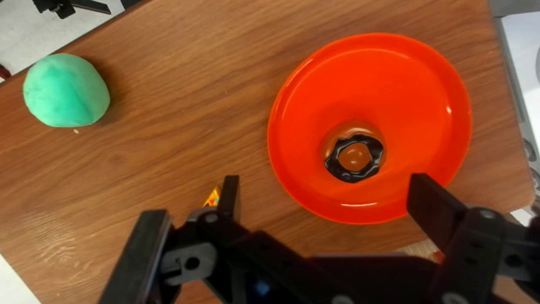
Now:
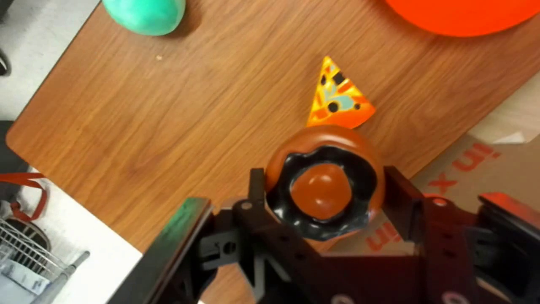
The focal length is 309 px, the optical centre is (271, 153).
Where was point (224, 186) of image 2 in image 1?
[105, 247]
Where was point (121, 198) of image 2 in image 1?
[9, 224]
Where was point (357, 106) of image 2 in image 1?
hidden
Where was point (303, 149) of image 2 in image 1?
moved
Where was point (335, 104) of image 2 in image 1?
hidden
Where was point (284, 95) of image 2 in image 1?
[177, 200]
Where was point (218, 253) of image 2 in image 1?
on the gripper
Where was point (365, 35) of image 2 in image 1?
[255, 182]
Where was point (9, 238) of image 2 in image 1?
out of view
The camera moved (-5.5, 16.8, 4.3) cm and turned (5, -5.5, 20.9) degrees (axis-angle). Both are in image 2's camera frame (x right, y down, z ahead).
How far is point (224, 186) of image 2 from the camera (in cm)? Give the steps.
Same point in image 1: (105, 247)
Lens distortion: small
Corrected for the turn = (105, 247) rotated by (-5, 5.5, -20.9) degrees = (184, 321)
Disparity in y = 321 - 186 = 135 px
Pixels from centre = 321 - 153 = 168 px
Depth = (focal length * move down - pixels from centre * move ahead) / disparity = (309 * 16.8 - 168 * 4.3) / 135 = (5191.2 - 722.4) / 135 = 4468.8 / 135 = 33.1 cm
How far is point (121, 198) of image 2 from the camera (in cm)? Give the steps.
Same point in image 1: (9, 224)
Lens distortion: small
Corrected for the turn = (9, 224) rotated by (-5, 5.5, -20.9) degrees = (92, 328)
Disparity in y = 328 - 198 = 130 px
Pixels from centre = 328 - 153 = 175 px
Depth = (focal length * move down - pixels from centre * move ahead) / disparity = (309 * 16.8 - 175 * 4.3) / 130 = (5191.2 - 752.5) / 130 = 4438.7 / 130 = 34.1 cm
